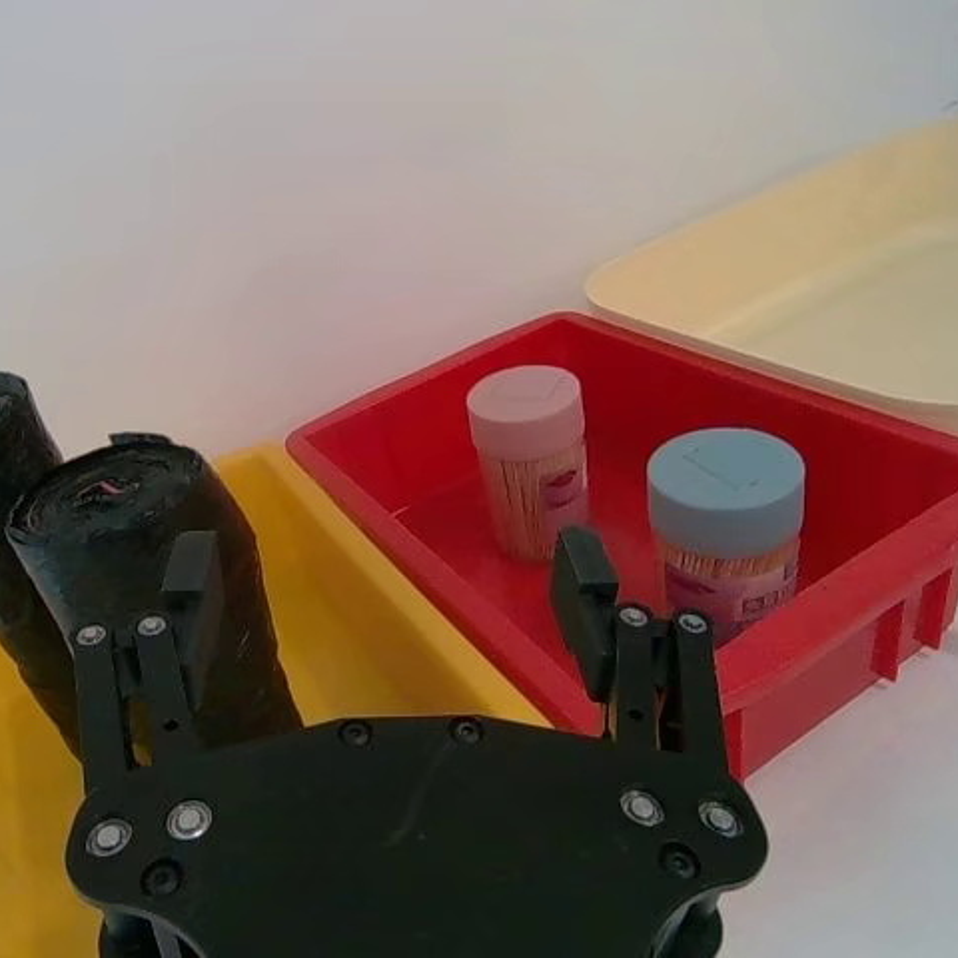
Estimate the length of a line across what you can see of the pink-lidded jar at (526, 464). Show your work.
Real size ≈ 4.7 cm
Endpoints: (482, 472), (585, 455)
Apparent size = √((585 - 482)² + (472 - 455)²) = 104 px
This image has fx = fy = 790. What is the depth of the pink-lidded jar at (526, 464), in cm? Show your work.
Depth = focal length · real size / apparent size = 790 · 4.7 / 104 = 35.7 cm
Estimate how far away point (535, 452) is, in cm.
35.1
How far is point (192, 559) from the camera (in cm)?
16.4
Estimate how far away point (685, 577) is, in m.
0.29
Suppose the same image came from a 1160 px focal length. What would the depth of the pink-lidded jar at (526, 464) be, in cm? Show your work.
Depth = focal length · real size / apparent size = 1160 · 4.7 / 104 = 52.4 cm
